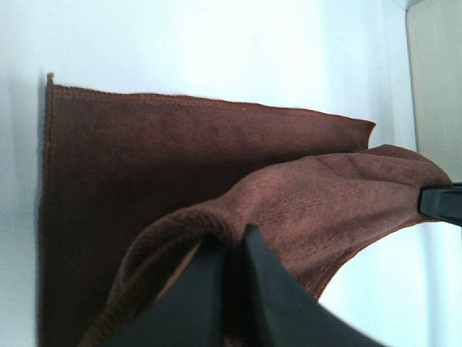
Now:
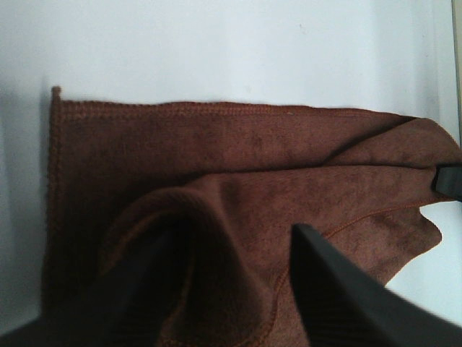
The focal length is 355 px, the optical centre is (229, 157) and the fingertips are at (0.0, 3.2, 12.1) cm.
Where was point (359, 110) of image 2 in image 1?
[309, 111]
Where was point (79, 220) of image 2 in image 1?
[66, 174]
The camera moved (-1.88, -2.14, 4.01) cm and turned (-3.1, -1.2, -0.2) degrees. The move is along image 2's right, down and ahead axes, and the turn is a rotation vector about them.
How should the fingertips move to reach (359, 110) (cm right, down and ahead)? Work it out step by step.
Match in image 1: (309, 111)
Lens distortion: small
Without the rotation = (309, 111) rotated by (3.1, 1.2, 0.2) degrees = (318, 91)
Disparity in x = 318 - 359 = -41 px
Pixels from centre = 318 - 229 = 89 px
Depth = (focal length * move right - pixels from centre * move ahead) / disparity = (355 * (-1.88) - 89 * 4.01) / (-41) = (-667.4 - 356.89) / (-41) = -1024.29 / (-41) = 25.0 cm
Right of the camera ~ 9.0 cm
Down from the camera ~ -3.2 cm
From the fingertips = (right, down, depth) - fingertips = (9.0, -3.2, 25.0) - (0.0, 3.2, 12.1) = (9.0, -6.4, 12.9) cm
If I closed now, would that point be between the fingertips? no
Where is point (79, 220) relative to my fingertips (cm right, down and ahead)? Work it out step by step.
Match in image 1: (66, 174)
Lens distortion: small
Without the rotation = (66, 174) rotated by (3.1, 1.2, 0.2) degrees = (75, 154)
Disparity in y = 154 - 220 = -66 px
Pixels from centre = 154 - 157 = -3 px
Depth = (focal length * move down - pixels from centre * move ahead) / disparity = (355 * (-2.14) - (-3) * 4.01) / (-66) = (-759.7 - (-12.03)) / (-66) = -747.67 / (-66) = 11.3 cm
Right of the camera = (x - centre x) * depth / focal length = (79 - 229) * 11.3 / 355 = -4.8 cm
Down from the camera = (y - centre y) * depth / focal length = (220 - 157) * 11.3 / 355 = 2.0 cm
From the fingertips = (right, down, depth) - fingertips = (-4.8, 2.0, 11.3) - (0.0, 3.2, 12.1) = (-4.8, -1.2, -0.8) cm
If I closed now, would that point be between the fingertips? maybe
